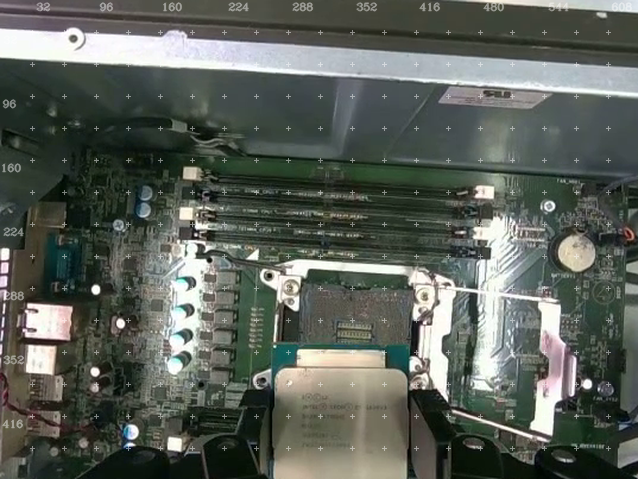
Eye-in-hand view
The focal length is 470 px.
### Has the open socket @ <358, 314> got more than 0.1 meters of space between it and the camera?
yes

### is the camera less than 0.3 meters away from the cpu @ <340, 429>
yes

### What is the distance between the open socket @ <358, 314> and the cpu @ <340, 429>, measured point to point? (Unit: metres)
approximately 0.106 meters

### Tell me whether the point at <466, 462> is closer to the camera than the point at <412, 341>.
yes

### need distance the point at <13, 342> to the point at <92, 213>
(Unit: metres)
approximately 0.075 meters

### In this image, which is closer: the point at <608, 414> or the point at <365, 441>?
the point at <365, 441>

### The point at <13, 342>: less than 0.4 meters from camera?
yes

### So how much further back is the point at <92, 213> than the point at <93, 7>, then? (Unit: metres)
approximately 0.151 meters

